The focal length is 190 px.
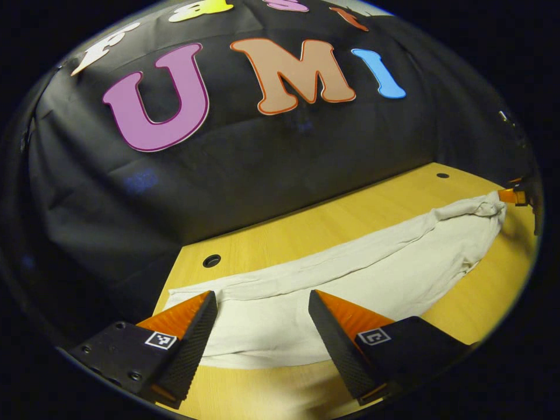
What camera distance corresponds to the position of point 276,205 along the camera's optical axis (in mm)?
564

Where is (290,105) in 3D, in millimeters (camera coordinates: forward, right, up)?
(422, 35, 313)

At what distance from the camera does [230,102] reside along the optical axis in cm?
37.9

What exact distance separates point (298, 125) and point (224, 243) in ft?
1.432

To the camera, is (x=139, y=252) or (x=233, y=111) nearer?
(x=233, y=111)

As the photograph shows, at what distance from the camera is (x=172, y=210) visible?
480 mm

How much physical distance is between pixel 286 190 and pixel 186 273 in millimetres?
386

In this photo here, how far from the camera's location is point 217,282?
0.351 meters

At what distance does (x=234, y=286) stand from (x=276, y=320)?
0.423ft

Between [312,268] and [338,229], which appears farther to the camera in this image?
[338,229]

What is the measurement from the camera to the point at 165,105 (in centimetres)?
33.1

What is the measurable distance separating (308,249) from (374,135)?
48.2cm

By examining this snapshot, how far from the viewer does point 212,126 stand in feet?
1.308

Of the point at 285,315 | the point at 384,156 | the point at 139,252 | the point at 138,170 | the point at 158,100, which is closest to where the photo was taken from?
the point at 285,315

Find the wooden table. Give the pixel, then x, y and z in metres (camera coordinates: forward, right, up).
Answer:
(298,230), at (0.493, 0.050, -0.062)

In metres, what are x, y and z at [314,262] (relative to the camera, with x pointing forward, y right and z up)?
(0.340, 0.068, -0.114)

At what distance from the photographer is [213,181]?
0.477 m

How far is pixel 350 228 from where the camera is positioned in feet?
1.422
